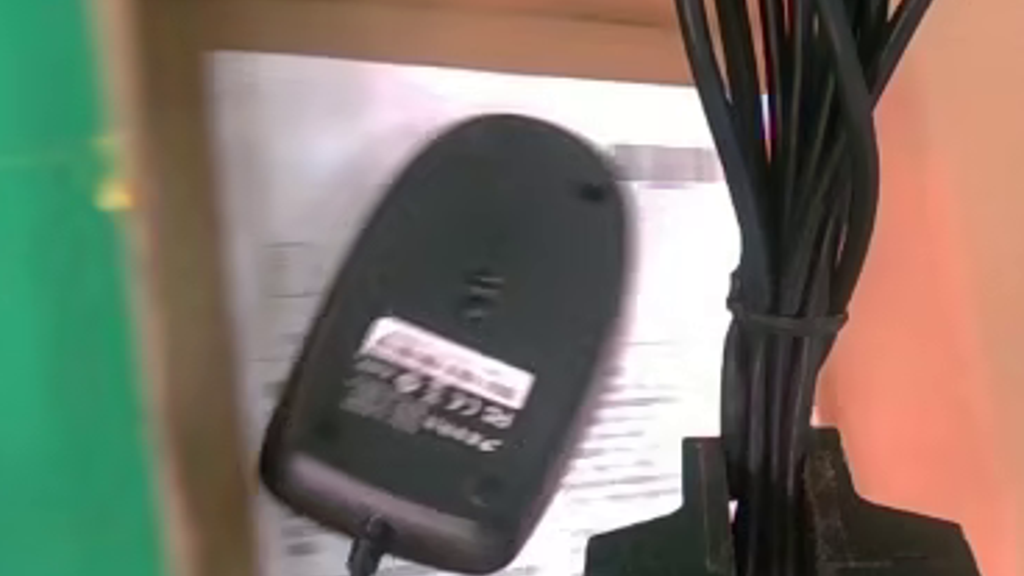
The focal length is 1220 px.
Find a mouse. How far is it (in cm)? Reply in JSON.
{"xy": [460, 340], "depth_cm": 25.8}
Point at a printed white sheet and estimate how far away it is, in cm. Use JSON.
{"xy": [254, 201], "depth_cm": 26.3}
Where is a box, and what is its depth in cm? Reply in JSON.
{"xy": [148, 340], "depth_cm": 23.5}
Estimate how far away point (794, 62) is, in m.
0.126
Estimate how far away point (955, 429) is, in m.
0.304
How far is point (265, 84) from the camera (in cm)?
26.8
